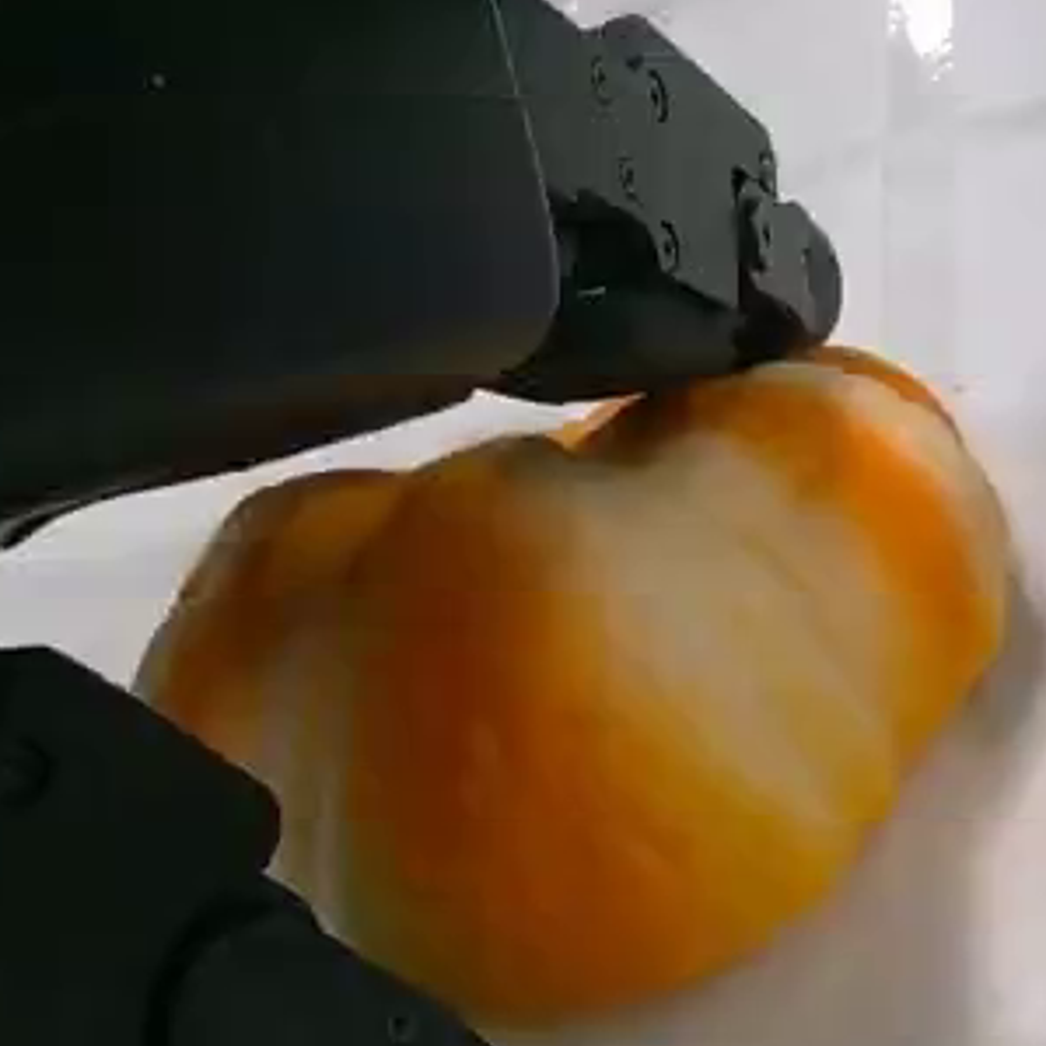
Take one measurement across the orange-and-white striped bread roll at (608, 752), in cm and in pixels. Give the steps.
Actual span ≈ 5.6 cm
Opposite edges: (530, 435), (668, 995)
Span in pixels = √((668 - 530)² + (995 - 435)²) = 577 px
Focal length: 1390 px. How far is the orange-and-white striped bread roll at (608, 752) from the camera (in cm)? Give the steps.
Distance = focal length · actual span / span in pixels = 1390 · 5.6 / 577 = 13.5 cm
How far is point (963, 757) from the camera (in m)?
0.156
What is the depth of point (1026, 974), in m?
0.137
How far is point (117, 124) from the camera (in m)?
0.066
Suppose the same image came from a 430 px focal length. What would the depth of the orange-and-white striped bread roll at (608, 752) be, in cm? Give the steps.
Distance = focal length · actual span / span in pixels = 430 · 5.6 / 577 = 4.2 cm
